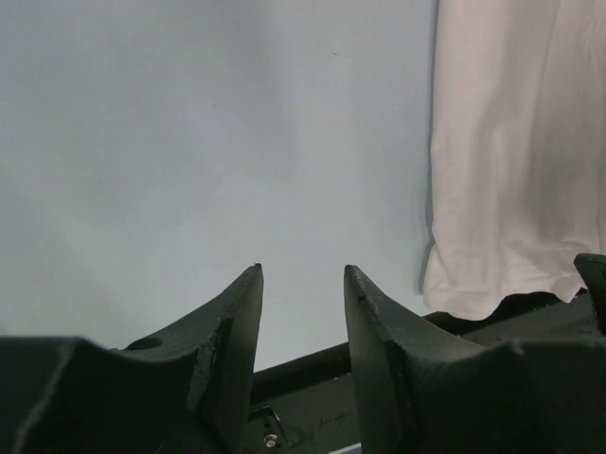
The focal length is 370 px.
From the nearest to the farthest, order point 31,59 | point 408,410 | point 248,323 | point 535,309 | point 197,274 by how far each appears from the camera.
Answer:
point 408,410, point 248,323, point 31,59, point 197,274, point 535,309

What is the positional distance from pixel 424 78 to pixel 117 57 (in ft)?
0.666

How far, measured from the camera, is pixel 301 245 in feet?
1.011

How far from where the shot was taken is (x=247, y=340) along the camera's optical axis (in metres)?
0.109

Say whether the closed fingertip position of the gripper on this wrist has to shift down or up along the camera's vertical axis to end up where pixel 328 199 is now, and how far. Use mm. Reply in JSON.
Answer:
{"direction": "up", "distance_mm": 42}

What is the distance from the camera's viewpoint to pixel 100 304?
11.83 inches

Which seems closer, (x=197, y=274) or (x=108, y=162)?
(x=108, y=162)

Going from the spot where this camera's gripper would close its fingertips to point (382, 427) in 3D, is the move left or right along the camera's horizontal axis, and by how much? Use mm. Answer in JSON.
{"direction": "right", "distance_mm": 18}

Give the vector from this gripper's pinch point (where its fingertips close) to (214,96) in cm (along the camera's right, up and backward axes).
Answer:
(-5.9, 10.6, -9.5)

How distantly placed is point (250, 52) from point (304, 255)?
160mm

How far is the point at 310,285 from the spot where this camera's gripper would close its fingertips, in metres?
0.183

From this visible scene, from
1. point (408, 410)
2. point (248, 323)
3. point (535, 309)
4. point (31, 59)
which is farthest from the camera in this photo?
point (535, 309)

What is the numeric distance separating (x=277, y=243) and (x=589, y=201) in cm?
29.2

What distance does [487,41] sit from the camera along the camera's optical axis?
0.835ft

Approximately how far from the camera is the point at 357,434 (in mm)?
436

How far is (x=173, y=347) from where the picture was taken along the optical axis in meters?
0.070

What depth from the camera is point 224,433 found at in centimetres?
8.0

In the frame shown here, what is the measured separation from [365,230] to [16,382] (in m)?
0.290

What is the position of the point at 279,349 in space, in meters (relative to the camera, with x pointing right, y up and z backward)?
(-0.026, -0.116, -0.359)

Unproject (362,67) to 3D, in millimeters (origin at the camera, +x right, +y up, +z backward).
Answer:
(38, 111, -250)

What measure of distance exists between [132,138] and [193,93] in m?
0.052

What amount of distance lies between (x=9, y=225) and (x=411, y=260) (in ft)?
1.037

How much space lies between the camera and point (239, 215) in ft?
0.939

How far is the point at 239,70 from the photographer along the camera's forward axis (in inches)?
9.42

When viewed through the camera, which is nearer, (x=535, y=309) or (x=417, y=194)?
(x=417, y=194)

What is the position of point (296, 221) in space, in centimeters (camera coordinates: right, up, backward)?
(-0.8, 0.7, -29.7)

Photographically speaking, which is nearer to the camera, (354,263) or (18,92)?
(18,92)
